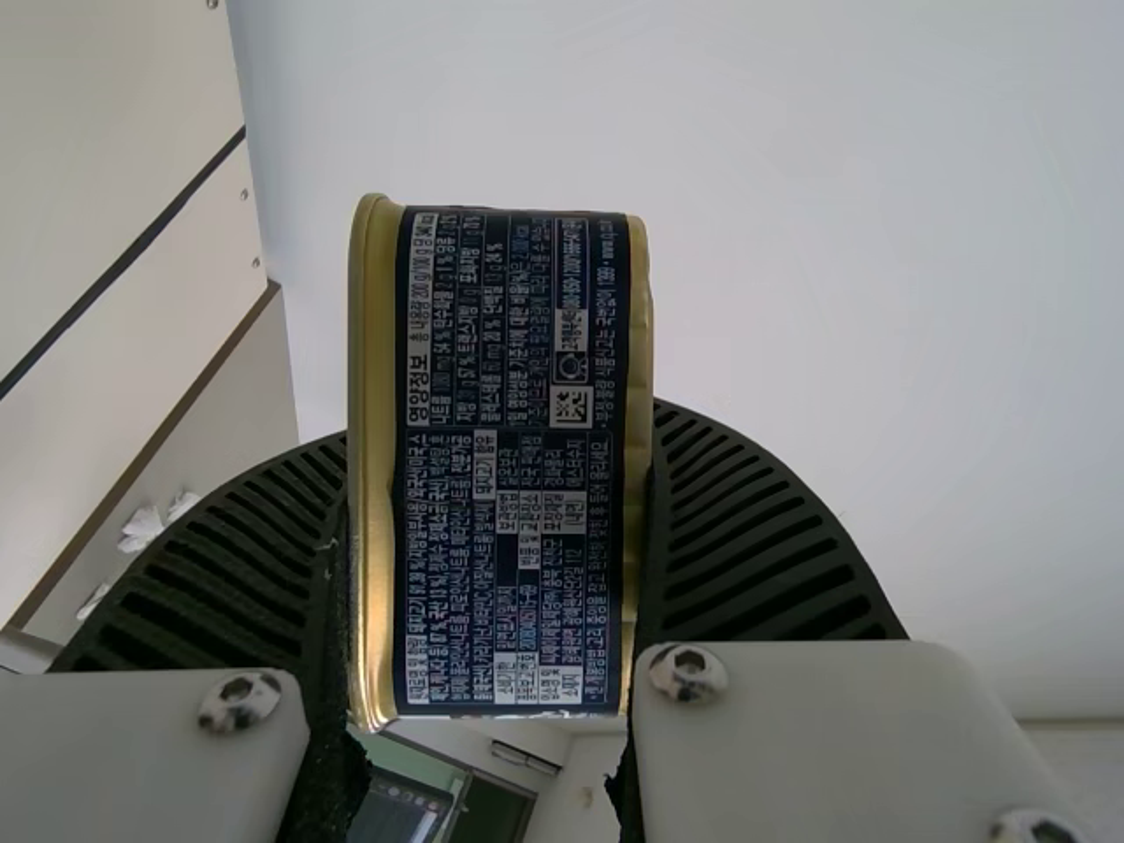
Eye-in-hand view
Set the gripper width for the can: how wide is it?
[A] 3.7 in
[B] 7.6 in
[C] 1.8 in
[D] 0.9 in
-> [C] 1.8 in
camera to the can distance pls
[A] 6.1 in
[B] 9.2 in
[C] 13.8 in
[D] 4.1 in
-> [D] 4.1 in
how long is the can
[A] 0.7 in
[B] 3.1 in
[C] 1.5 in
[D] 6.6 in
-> [B] 3.1 in
